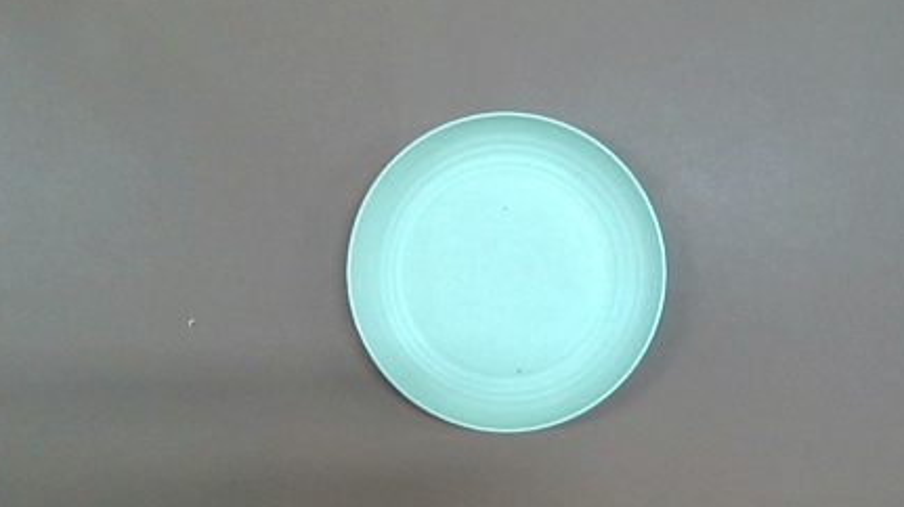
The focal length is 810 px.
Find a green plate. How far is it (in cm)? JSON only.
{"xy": [506, 273], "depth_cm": 58.9}
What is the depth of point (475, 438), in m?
0.61
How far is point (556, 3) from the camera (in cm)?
57.3
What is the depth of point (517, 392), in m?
0.59
